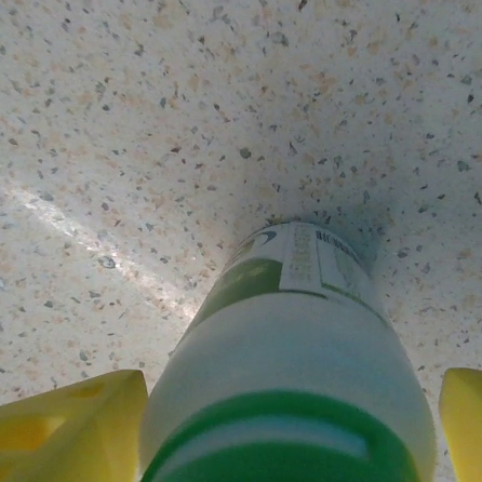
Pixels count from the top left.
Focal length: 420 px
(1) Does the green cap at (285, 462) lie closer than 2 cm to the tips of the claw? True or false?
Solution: false
